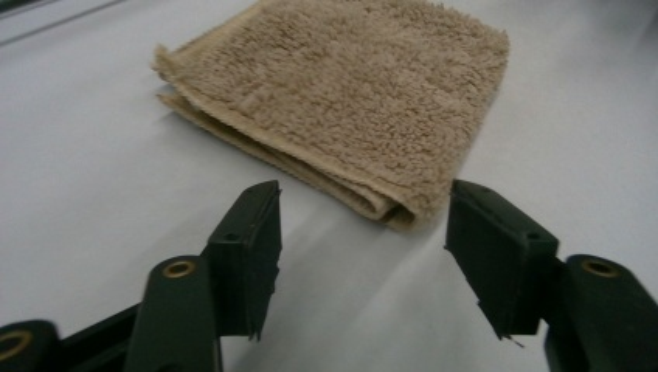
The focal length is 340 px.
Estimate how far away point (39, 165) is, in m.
0.13
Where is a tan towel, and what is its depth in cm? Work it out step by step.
Location: (343, 86)
Opposite edges: (220, 28), (470, 140)
Size in pixels = √((470 − 220)² + (140 − 28)²) = 274 px
Physical size ≈ 12.3 cm
Depth = focal length × physical size ÷ size in pixels = 340 × 12.3 ÷ 274 = 15.3 cm
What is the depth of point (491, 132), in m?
0.17
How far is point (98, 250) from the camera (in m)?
0.12
